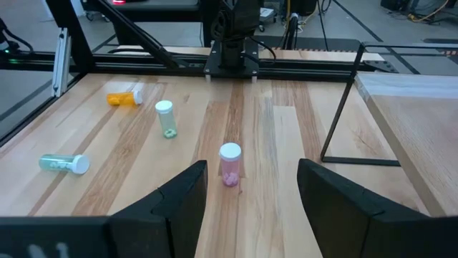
[request] Fingertips to the pink bottle at (230, 150): how far?
[reply] 179mm
[request] How far forward along the gripper's pointing direction does the small orange bottle at (129, 97) sit relative to the gripper's fingertips?
[reply] 355mm
[request] What side-to-side motion aligns the claw with the small orange bottle at (129, 97)?
[reply] 215mm to the left
